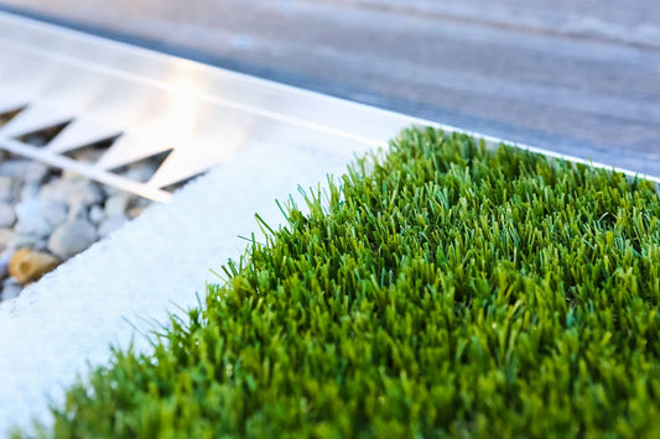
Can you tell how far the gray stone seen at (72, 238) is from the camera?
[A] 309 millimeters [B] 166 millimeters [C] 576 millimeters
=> [C] 576 millimeters
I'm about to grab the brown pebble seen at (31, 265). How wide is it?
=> 17 millimeters
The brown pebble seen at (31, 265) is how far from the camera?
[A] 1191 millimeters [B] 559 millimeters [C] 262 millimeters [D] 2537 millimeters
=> [B] 559 millimeters
